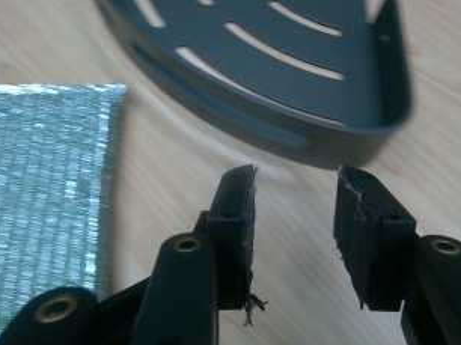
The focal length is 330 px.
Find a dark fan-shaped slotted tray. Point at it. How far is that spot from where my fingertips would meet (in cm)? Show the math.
Where the fingertips would meet: pixel (288, 204), depth ≈ 11.2 cm
Dark fan-shaped slotted tray: pixel (282, 68), depth ≈ 21.5 cm
Ahead = object depth - fingertip depth = 21.5 - 11.2 = 10.3 cm
Right of the fingertips ≈ 0.4 cm
Down from the fingertips ≈ -8.2 cm
Distance = sqrt(ahead^2 + right^2 + down^2) = sqrt(10.3^2 + 0.4^2 + (-8.2)^2) = 13.2 cm
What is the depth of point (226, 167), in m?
0.183
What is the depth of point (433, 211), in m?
0.187
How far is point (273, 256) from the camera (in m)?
0.166
